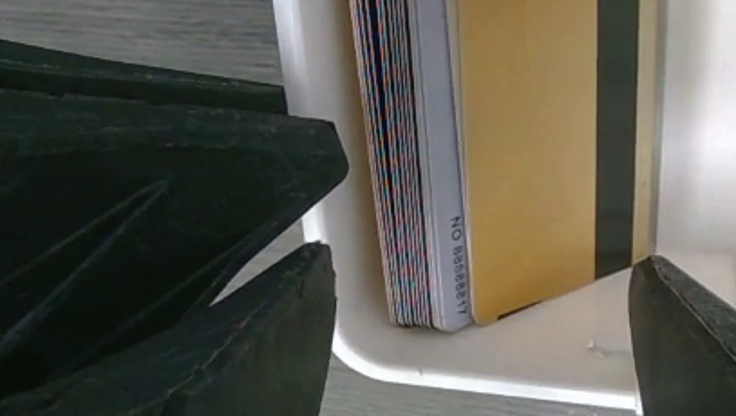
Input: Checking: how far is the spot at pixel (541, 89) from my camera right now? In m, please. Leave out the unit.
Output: 0.16
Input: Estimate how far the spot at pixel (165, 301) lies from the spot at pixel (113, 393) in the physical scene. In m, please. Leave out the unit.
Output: 0.06
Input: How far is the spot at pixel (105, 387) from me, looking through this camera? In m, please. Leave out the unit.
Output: 0.09
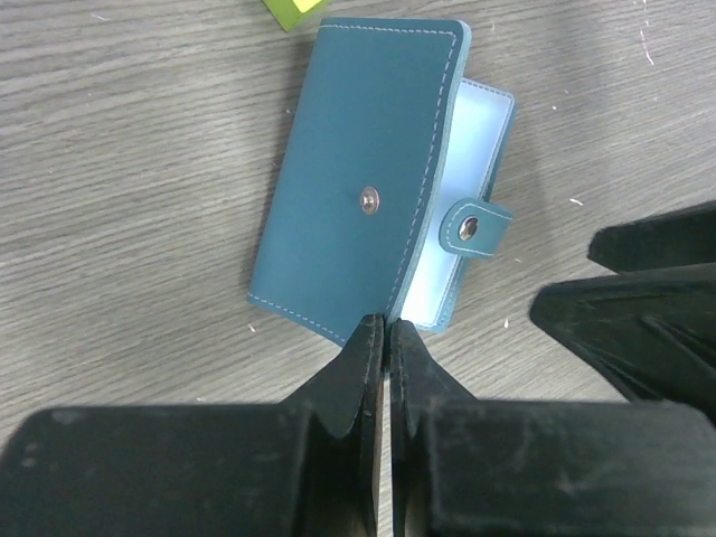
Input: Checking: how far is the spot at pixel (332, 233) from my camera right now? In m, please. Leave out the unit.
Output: 0.16
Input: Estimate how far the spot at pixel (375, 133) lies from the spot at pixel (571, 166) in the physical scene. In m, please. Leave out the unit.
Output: 0.15
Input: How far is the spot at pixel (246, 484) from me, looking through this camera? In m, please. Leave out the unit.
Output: 0.03
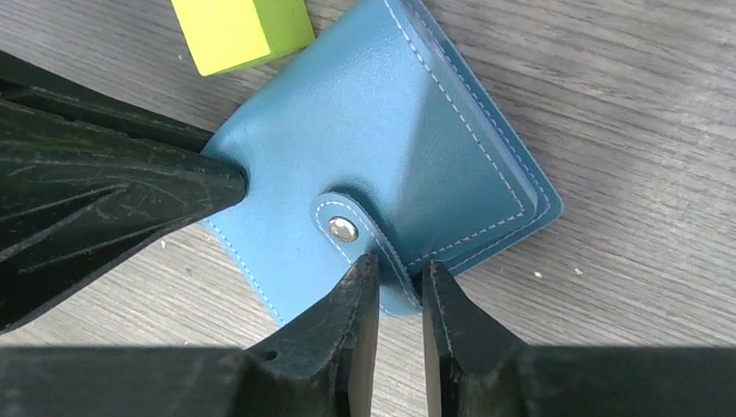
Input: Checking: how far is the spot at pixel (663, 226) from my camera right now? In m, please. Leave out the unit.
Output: 0.12
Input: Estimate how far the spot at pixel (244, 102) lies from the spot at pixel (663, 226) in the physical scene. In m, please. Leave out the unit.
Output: 0.13
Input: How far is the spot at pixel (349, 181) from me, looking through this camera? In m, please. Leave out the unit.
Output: 0.14
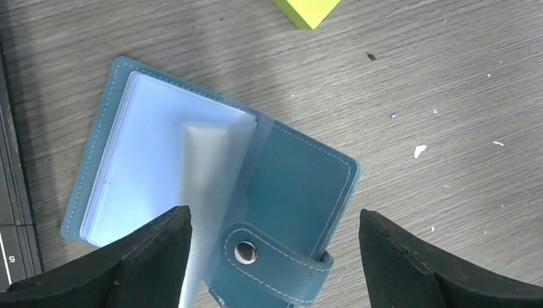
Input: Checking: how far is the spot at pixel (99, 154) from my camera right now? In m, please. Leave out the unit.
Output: 0.20
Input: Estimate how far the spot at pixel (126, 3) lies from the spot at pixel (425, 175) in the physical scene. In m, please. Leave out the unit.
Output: 0.21
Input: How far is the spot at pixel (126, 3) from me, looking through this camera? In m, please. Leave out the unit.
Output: 0.19
